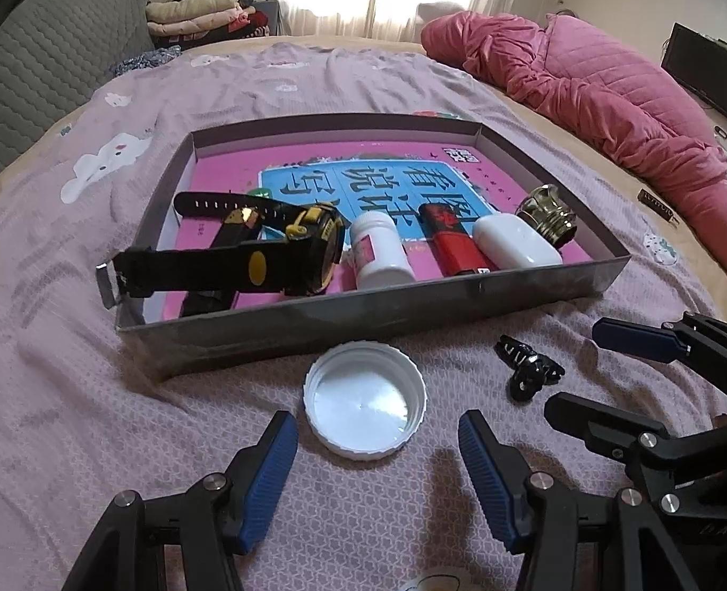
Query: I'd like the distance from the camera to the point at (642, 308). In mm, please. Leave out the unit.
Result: 195
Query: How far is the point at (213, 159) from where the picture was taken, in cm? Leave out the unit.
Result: 25.5
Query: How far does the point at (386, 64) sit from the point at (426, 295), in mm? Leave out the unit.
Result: 722
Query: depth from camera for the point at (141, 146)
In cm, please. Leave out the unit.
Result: 29.0
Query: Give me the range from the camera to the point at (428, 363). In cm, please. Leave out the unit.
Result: 14.9
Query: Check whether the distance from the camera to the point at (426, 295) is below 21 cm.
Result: yes
